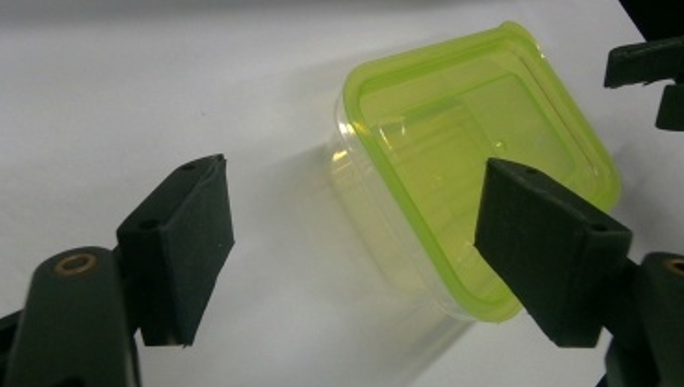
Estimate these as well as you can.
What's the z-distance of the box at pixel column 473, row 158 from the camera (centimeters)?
Roughly 24.6 centimeters

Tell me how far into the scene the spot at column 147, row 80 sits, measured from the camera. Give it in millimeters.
Roughly 166 millimeters

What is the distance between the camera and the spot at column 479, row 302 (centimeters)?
Roughly 14.3 centimeters

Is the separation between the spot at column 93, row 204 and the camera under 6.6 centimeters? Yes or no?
No

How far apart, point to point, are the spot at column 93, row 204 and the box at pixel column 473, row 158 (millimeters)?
Roughly 200 millimeters

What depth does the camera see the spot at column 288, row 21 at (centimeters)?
Roughly 21.6 centimeters

